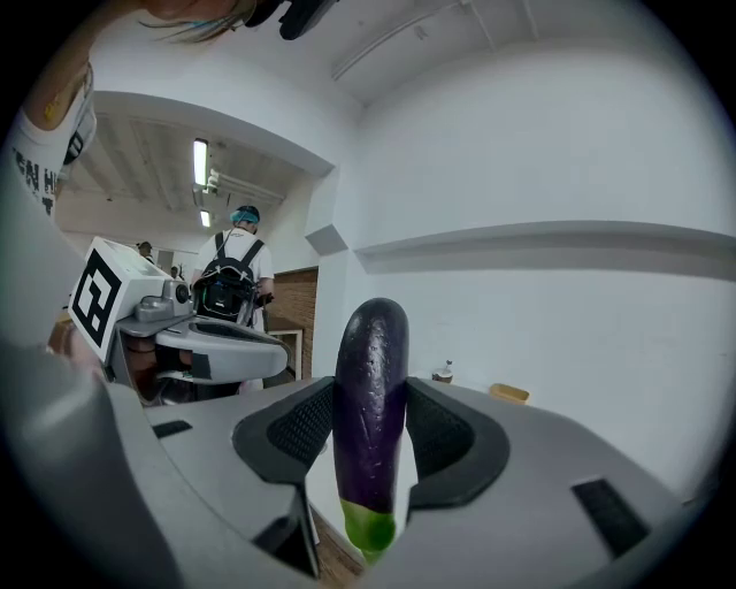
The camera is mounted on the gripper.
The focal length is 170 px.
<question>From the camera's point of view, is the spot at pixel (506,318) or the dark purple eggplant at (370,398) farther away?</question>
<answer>The spot at pixel (506,318) is farther.</answer>
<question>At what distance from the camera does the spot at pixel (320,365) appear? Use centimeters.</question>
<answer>I'd estimate 134.2 centimeters.</answer>
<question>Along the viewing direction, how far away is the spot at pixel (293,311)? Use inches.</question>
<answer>About 89.8 inches from the camera.</answer>
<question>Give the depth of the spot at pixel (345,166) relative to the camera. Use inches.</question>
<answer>Depth: 45.0 inches.</answer>
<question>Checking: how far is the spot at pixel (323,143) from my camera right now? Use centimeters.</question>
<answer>The depth is 108.6 centimeters.</answer>
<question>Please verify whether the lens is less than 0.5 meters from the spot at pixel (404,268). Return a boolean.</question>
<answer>False</answer>
